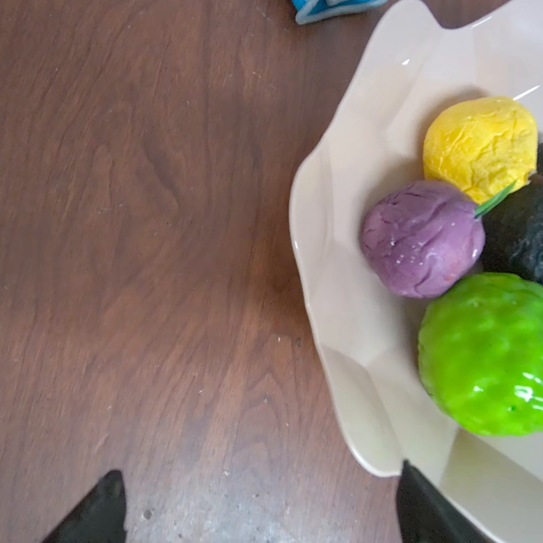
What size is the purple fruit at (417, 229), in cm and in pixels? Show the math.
Physical size ≈ 5.3 cm
Endpoints: (388, 197), (460, 278)
Size in the image = √((460 - 388)² + (278 - 197)²) = 108 px
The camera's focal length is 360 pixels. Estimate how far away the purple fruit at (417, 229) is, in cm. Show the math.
Distance = focal length · physical size / size in the image = 360 · 5.3 / 108 = 17.7 cm
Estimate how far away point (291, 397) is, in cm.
20.9
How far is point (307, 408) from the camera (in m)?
0.211
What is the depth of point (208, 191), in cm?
20.4
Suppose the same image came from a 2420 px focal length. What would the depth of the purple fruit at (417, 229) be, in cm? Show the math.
Distance = focal length · physical size / size in the image = 2420 · 5.3 / 108 = 118.8 cm
